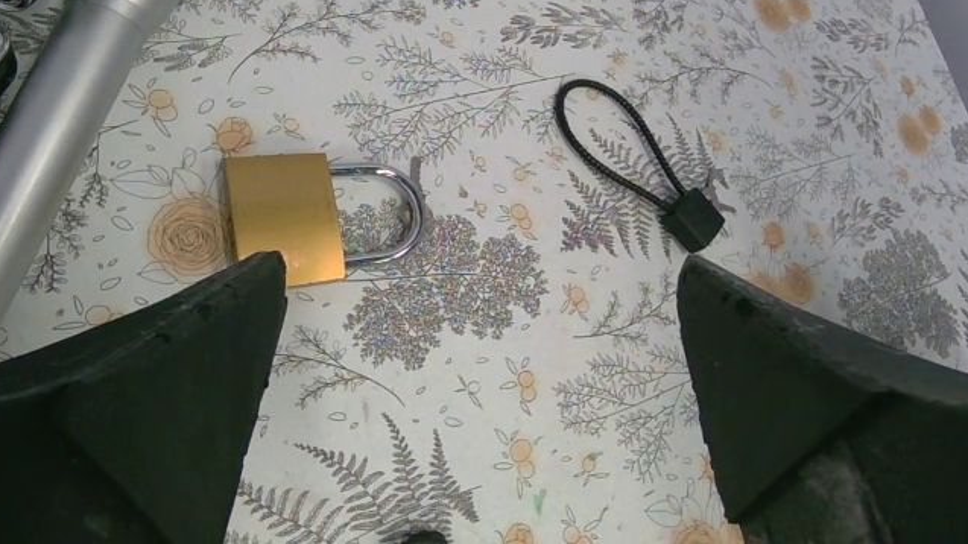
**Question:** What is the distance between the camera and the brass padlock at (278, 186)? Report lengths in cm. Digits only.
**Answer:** 32

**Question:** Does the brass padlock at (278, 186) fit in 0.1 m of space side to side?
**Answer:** Yes.

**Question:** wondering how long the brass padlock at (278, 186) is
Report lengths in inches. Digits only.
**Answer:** 4

